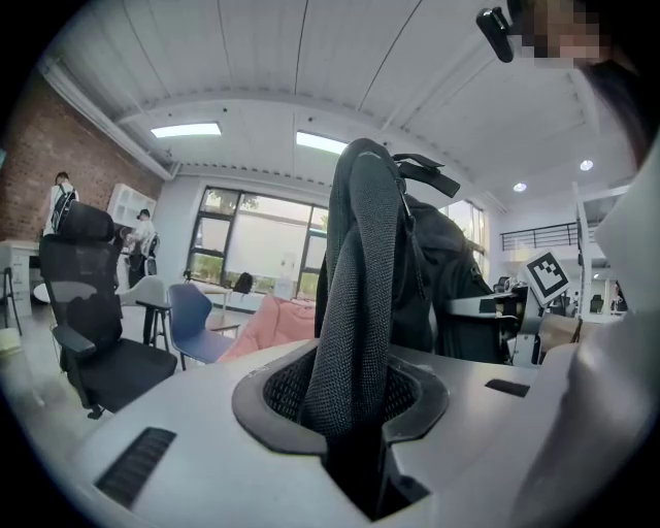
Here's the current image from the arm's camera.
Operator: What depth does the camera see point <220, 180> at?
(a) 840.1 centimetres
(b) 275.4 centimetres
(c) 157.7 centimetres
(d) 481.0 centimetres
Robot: b
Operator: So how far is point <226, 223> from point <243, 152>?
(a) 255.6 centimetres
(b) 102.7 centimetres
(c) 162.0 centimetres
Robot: c
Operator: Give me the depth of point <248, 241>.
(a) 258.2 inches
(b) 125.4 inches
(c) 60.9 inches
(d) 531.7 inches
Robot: b
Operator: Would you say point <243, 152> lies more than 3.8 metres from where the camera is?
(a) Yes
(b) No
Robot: b
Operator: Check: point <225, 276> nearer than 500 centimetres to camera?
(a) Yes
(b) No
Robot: a
